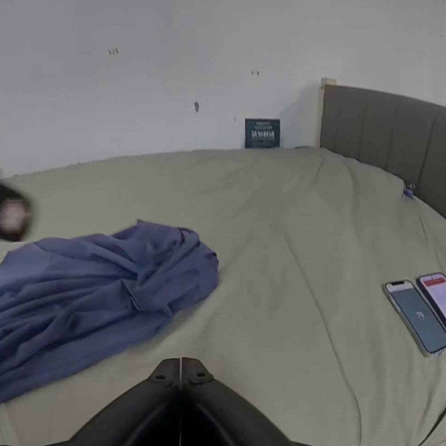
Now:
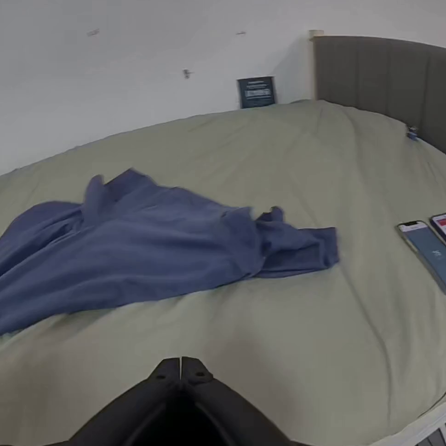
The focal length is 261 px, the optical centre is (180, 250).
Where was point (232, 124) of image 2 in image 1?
[234, 164]
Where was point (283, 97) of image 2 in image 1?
[287, 141]
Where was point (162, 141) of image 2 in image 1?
[164, 172]
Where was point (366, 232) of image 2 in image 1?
[353, 289]
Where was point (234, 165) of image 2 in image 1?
[232, 207]
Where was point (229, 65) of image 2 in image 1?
[239, 104]
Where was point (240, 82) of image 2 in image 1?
[247, 122]
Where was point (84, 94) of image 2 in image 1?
[95, 113]
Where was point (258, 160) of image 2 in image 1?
[256, 205]
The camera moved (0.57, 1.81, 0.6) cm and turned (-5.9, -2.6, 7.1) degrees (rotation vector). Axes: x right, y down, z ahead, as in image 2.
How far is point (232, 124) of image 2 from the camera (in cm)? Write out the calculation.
Match in image 1: (234, 164)
Lens distortion: too large to triangulate
Depth ≈ 77.1 cm
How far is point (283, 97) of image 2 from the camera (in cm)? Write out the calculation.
Match in image 1: (287, 141)
Lens distortion: too large to triangulate
Depth ≈ 103.6 cm
